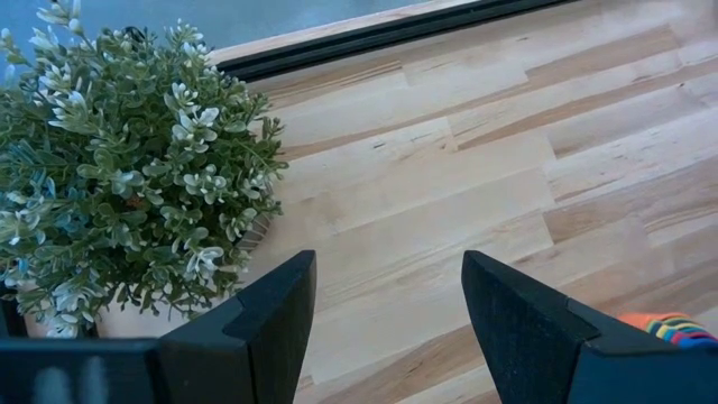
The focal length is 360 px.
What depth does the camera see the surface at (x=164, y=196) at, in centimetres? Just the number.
17.9
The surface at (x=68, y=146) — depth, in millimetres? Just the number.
162
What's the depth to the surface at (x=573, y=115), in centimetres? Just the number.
43.8
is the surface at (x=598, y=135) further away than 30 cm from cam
yep
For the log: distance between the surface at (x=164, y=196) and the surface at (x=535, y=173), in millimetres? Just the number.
386
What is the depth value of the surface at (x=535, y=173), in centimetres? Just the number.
42.0
